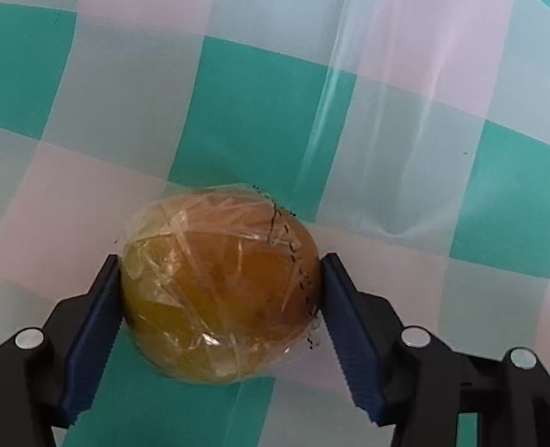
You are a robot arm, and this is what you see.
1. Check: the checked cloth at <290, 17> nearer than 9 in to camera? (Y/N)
Y.
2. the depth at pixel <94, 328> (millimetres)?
82 mm.
